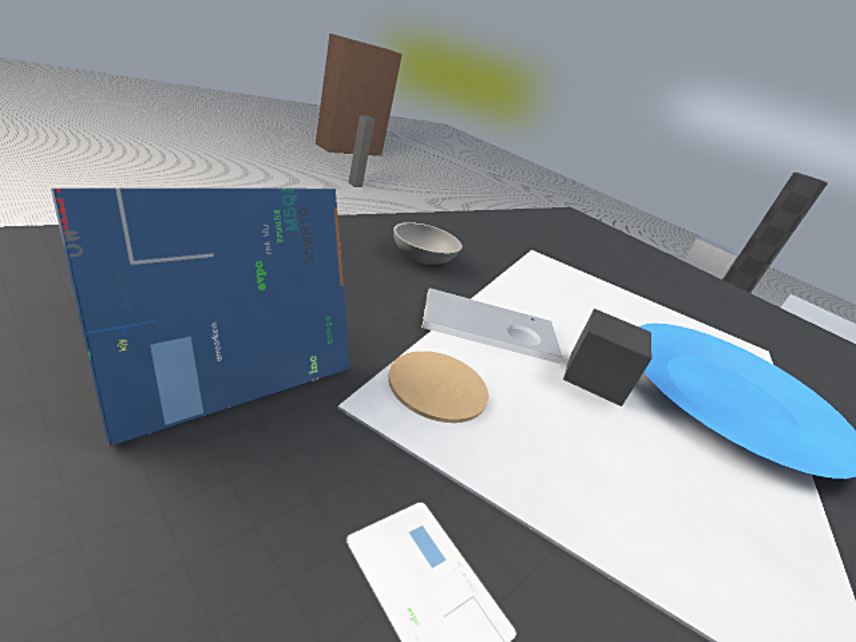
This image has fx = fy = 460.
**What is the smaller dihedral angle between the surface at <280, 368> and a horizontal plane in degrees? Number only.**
66

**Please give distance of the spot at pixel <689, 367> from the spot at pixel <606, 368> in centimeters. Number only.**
17.3

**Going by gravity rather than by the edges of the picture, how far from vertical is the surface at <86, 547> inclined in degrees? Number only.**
90

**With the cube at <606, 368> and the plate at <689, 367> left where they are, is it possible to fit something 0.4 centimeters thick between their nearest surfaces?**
yes

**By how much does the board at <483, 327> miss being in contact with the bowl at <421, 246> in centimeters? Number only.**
6.5

